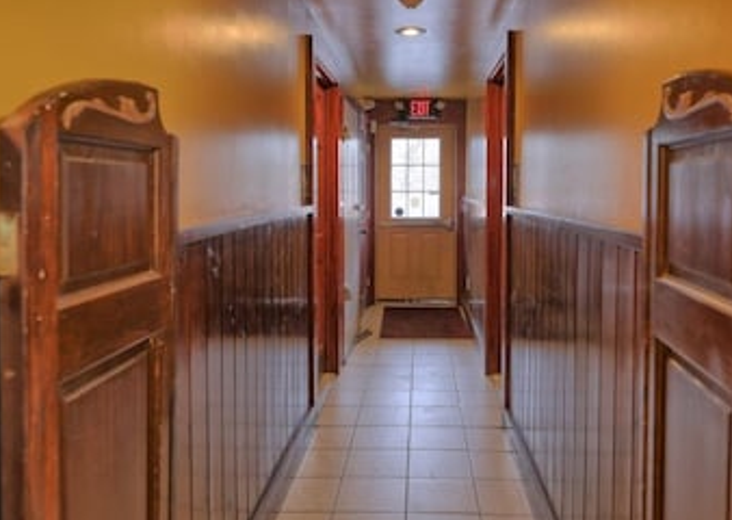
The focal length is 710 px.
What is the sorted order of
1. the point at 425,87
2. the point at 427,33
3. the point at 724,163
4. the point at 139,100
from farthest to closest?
1. the point at 425,87
2. the point at 427,33
3. the point at 139,100
4. the point at 724,163

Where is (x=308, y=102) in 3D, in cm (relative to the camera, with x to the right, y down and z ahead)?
(-29, -82, 368)

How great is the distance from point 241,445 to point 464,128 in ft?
18.0

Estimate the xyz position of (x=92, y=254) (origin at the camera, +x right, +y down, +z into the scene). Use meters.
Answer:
(-0.42, -0.01, 1.11)

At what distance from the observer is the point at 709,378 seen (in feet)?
3.34

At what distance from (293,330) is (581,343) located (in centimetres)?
166

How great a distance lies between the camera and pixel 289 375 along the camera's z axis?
10.7ft

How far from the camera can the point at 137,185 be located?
1262 mm

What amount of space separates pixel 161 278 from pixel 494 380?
348cm

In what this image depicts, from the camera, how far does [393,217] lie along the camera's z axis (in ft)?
25.2

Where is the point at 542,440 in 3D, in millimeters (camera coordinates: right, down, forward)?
(690, 698, 2769)

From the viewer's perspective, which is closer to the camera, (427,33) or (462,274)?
(427,33)

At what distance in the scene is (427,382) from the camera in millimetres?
4614

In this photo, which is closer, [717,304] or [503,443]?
[717,304]

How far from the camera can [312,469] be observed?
10.6 ft

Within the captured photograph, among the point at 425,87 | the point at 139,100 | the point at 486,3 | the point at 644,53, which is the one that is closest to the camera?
the point at 139,100

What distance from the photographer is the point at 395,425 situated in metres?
3.79

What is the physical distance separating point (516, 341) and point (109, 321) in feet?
8.50

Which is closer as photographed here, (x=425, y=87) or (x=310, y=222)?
(x=310, y=222)

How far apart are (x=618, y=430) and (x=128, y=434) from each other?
3.55 feet

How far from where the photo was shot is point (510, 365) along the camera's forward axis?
365 centimetres

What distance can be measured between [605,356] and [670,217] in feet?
2.20

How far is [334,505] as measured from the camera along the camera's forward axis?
2.87 metres
